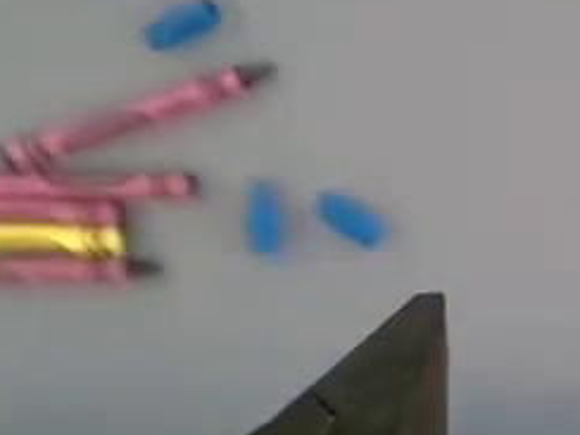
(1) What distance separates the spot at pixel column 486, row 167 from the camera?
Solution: The depth is 10.8 inches.
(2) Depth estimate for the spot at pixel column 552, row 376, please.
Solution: Approximately 11.3 inches.
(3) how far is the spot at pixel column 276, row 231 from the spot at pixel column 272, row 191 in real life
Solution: Straight line: 0.6 inches.
